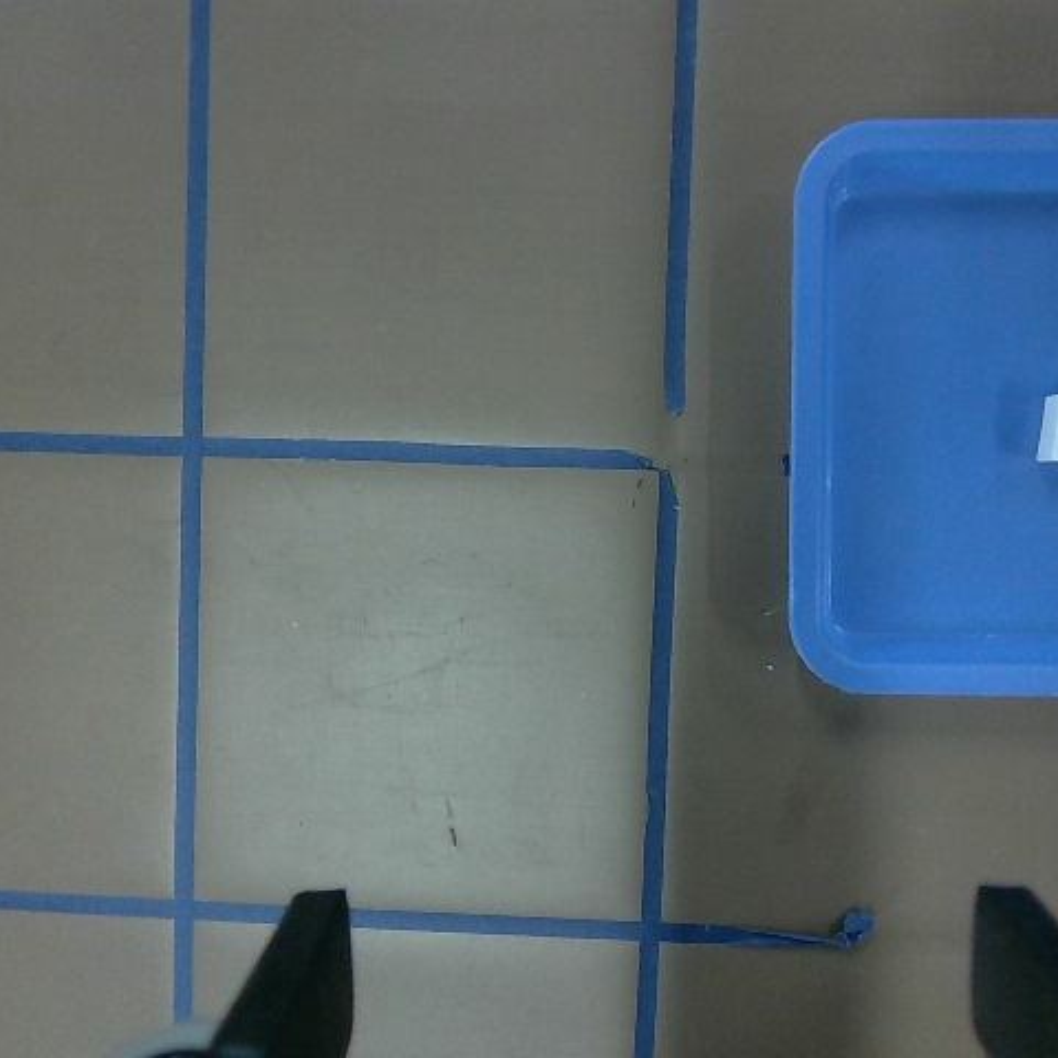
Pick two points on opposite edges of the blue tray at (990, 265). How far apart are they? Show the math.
True size ~ 26.3 cm
Edges: (1039, 122), (1039, 693)
Size in the image = 693 - 122 = 571 px
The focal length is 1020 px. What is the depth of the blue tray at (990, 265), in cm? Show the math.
Distance = focal length * true size / size in the image = 1020 * 26.3 / 571 = 47.0 cm
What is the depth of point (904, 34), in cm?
49.6
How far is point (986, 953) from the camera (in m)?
0.141
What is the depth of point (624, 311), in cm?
50.8
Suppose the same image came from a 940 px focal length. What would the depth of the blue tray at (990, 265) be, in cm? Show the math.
Distance = focal length * true size / size in the image = 940 * 26.3 / 571 = 43.3 cm
